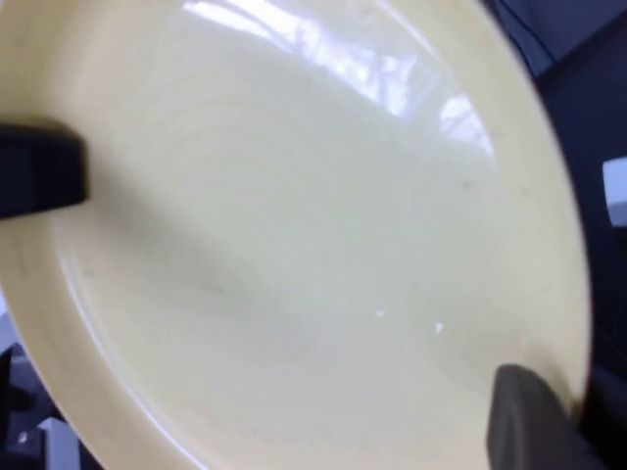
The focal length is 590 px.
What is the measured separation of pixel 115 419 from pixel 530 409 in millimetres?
154

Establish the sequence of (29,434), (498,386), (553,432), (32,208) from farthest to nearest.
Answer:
1. (29,434)
2. (32,208)
3. (498,386)
4. (553,432)

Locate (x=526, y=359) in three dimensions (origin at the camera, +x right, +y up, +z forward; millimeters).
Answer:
(46, -24, 128)

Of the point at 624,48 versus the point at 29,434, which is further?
the point at 624,48

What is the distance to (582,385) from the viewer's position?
10.7 cm

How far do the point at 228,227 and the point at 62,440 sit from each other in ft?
0.948

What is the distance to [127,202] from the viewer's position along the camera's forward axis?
181mm

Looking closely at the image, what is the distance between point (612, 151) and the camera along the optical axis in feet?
1.366

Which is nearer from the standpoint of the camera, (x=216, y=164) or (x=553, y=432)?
(x=553, y=432)

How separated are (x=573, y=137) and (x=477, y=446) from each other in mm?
357

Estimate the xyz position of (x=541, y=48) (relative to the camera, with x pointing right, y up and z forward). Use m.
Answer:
(0.196, 0.171, 0.512)

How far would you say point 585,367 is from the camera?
4.36 inches

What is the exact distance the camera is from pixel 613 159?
0.413 m

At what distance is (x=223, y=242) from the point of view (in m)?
0.167

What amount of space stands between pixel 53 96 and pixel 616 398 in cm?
16.3

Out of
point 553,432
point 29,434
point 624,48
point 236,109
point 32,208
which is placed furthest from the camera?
point 624,48

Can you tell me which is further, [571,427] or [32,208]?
[32,208]

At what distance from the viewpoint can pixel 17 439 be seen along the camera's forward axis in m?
0.392

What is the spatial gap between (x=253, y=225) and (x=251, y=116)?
0.029m

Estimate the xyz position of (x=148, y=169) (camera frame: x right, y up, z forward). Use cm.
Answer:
(-4.7, 2.3, 17.2)

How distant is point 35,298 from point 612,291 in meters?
0.321

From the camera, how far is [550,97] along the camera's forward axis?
47.1cm

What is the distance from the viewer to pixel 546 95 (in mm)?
475
